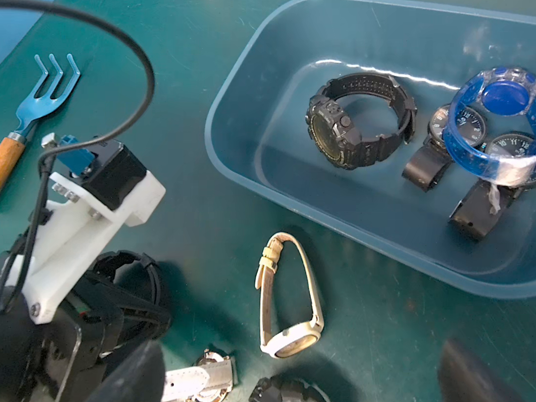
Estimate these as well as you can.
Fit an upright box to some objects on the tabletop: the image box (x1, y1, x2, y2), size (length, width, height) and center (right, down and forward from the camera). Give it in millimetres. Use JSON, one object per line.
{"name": "beige strap watch", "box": [255, 232, 324, 358], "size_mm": [80, 46, 33], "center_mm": [14, 57, 241]}

